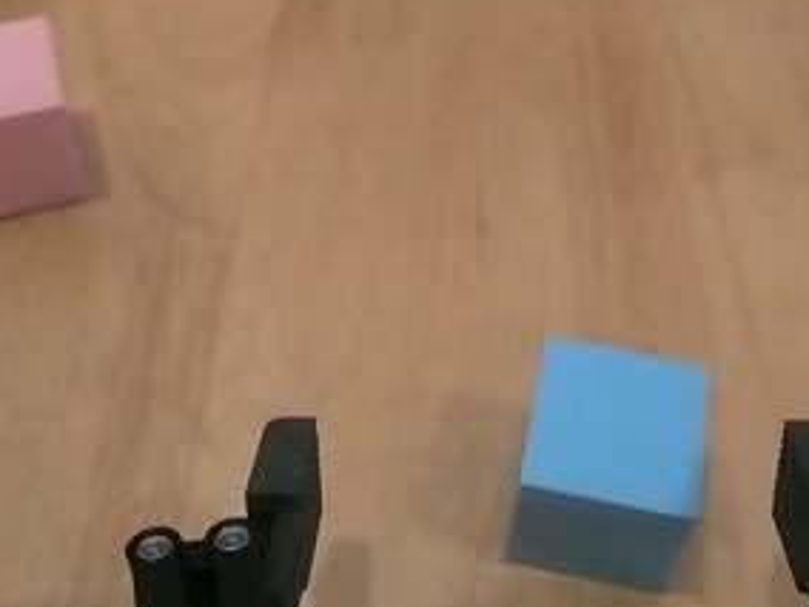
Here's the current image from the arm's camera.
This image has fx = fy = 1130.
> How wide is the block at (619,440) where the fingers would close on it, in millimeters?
about 30 millimeters
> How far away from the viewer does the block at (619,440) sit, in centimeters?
about 19.0 centimeters
